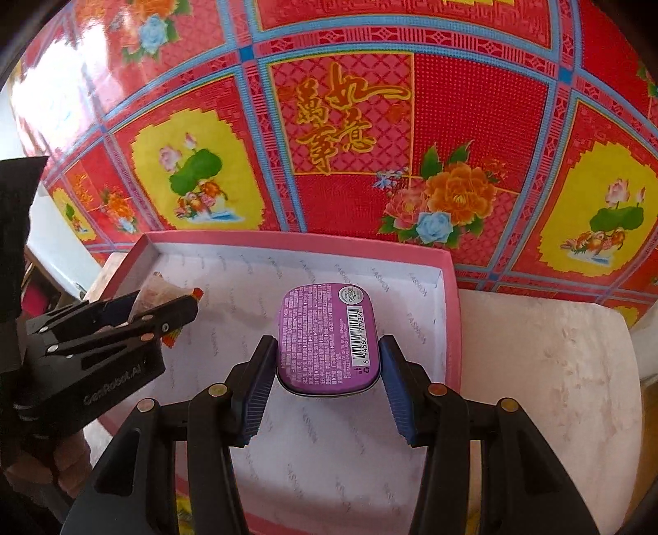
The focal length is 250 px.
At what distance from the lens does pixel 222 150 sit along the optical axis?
5.05 inches

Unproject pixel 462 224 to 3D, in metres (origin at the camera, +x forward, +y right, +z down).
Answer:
(0.134, 0.079, -0.030)

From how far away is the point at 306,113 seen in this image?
0.342 feet

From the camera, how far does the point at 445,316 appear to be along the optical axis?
0.136 metres

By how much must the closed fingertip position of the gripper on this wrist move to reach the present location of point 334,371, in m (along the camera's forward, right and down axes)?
(-0.025, 0.001, 0.005)

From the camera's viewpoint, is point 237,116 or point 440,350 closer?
point 237,116

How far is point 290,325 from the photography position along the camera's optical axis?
0.387ft

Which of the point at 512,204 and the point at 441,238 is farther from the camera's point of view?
the point at 441,238

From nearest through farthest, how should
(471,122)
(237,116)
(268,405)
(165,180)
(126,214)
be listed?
(471,122) → (237,116) → (268,405) → (165,180) → (126,214)

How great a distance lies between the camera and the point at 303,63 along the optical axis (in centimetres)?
8.3

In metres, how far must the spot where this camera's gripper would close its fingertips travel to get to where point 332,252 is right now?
0.069

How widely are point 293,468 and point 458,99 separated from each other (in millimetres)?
200

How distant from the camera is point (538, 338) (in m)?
0.130

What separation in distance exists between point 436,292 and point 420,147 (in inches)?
3.70

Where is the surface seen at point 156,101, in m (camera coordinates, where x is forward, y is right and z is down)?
(0.100, -0.108, -0.108)

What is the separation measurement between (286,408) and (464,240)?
0.489 feet

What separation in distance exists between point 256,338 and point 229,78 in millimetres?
158

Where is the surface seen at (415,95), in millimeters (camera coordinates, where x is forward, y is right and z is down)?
(86, 38, -80)

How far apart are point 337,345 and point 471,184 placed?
0.107 m

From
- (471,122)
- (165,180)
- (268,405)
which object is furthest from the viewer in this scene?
(165,180)

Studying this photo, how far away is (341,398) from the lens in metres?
0.131

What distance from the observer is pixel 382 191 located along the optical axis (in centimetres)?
13.2

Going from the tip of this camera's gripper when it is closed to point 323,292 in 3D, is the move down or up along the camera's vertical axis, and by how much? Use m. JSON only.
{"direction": "up", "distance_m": 0.028}

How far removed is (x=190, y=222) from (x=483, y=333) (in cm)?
24.0

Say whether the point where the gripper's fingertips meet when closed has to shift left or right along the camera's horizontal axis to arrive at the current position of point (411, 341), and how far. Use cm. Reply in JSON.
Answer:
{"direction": "right", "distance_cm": 4.9}

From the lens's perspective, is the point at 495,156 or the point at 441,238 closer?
the point at 495,156

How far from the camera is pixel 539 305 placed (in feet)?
0.480
